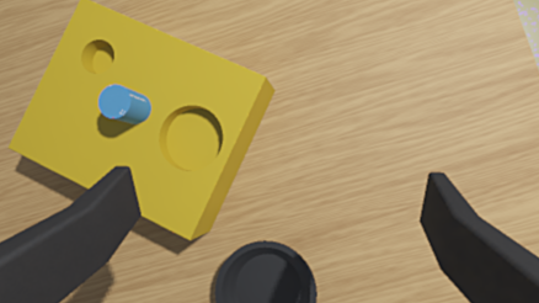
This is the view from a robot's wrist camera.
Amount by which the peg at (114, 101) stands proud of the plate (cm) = 2.1
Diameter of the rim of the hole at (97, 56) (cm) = 2.1
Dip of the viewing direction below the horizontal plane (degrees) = 79
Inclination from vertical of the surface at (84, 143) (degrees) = 90
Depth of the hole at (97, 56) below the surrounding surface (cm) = 1.0
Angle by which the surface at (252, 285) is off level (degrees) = 0
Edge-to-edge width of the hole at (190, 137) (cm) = 3.8
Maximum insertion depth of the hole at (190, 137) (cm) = 0.9
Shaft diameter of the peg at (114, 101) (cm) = 1.8
